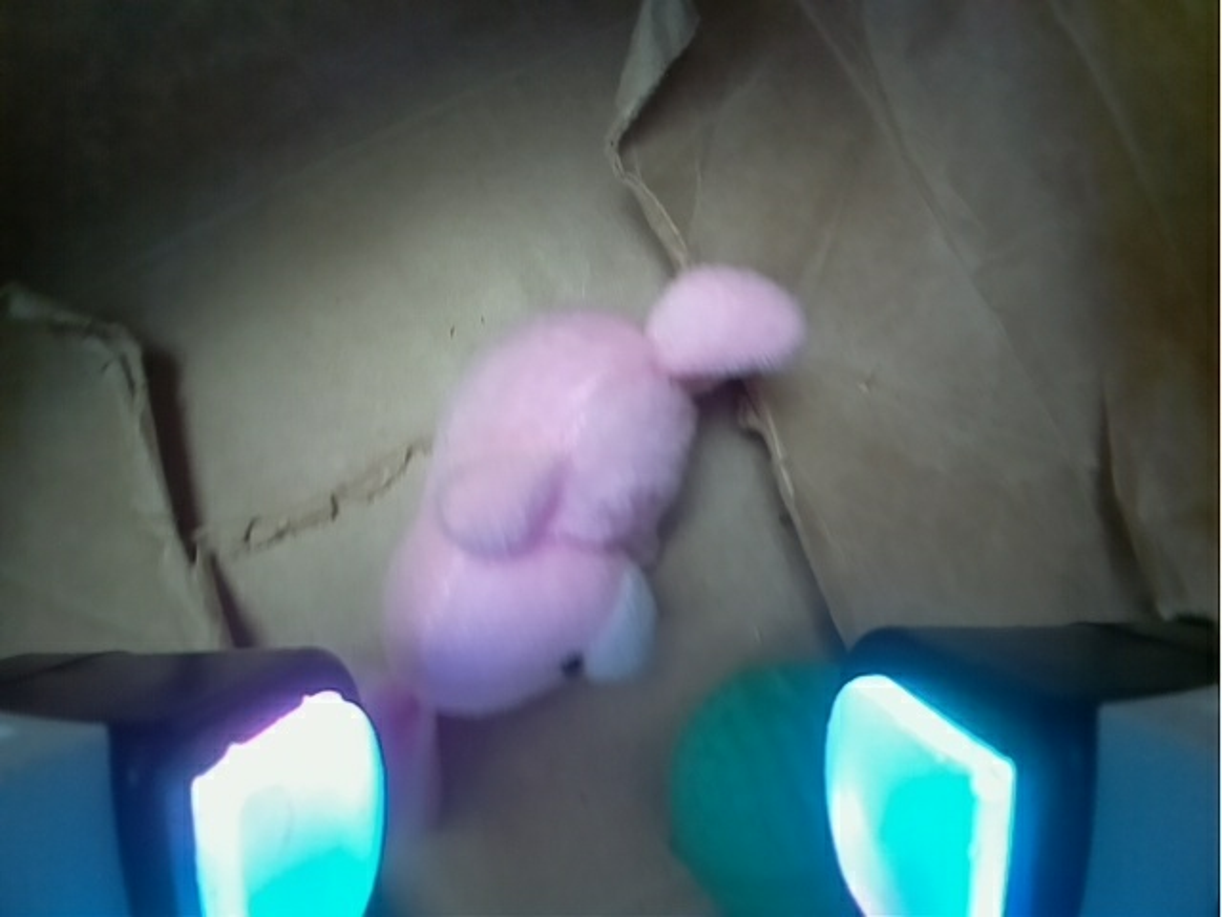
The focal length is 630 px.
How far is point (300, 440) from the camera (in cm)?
11.9
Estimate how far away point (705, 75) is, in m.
0.118
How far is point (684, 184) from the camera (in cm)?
11.8
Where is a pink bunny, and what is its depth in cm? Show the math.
Pixel: (516, 583)
Endpoints: (444, 418), (658, 524)
Span in pixels = √((658 - 444)² + (524 - 418)²) = 239 px
Physical span ≈ 3.4 cm
Depth = focal length · physical span / span in pixels = 630 · 3.4 / 239 = 9.0 cm
